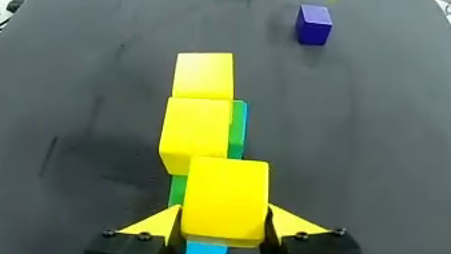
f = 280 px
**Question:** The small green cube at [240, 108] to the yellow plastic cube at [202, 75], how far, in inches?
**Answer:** 1.5 in.

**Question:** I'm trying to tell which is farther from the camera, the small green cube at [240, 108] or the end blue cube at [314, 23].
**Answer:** The end blue cube.

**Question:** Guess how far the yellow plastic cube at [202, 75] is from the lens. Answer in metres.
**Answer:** 0.146 m.

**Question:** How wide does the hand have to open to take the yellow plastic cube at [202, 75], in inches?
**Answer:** 1.2 in.

